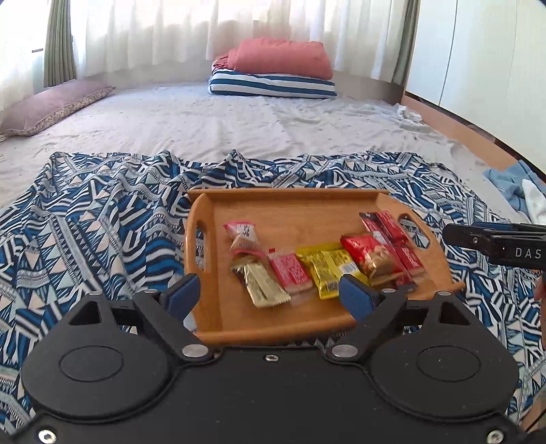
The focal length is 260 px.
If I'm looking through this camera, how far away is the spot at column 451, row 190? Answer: It's 578 mm away.
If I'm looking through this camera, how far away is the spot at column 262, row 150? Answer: It's 601 mm away.
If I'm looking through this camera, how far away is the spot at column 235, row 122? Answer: It's 779 mm away.
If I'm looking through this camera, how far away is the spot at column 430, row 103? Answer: It's 1201 mm away.
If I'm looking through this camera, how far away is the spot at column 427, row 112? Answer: It's 1218 mm away.
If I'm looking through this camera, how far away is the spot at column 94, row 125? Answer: It's 721 mm away.
